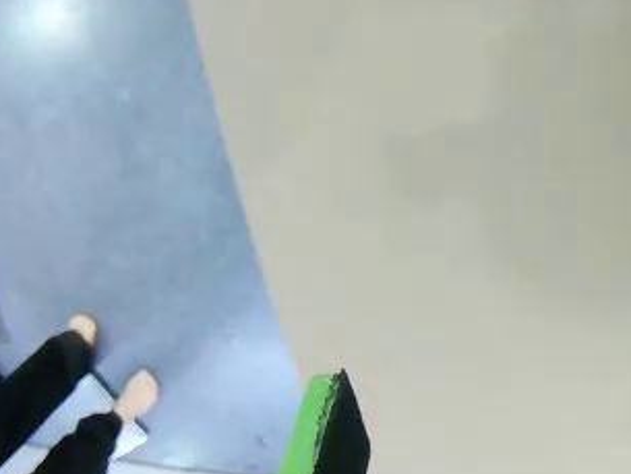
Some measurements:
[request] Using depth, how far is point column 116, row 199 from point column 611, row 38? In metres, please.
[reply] 1.513 metres
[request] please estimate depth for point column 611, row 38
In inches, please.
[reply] 11.9 inches
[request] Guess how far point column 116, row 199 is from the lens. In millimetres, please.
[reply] 1696 millimetres
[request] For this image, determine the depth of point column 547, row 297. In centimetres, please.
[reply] 36.8 centimetres
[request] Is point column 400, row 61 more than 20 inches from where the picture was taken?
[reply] no
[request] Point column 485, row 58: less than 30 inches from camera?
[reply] yes
